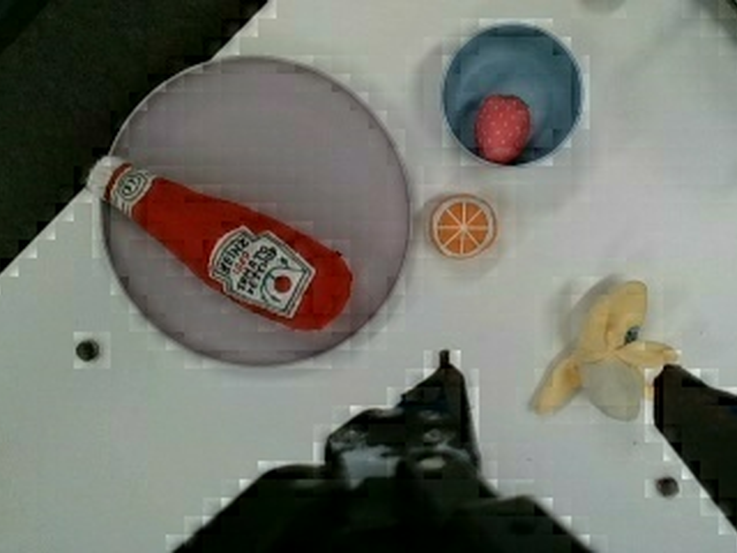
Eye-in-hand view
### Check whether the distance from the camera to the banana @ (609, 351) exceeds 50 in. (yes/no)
no

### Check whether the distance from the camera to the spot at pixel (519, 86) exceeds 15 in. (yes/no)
yes

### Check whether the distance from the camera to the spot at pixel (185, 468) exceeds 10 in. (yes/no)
yes

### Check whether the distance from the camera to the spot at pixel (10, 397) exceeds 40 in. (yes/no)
no

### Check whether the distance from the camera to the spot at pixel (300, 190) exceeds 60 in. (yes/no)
no

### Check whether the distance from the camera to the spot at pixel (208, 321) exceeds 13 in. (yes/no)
yes

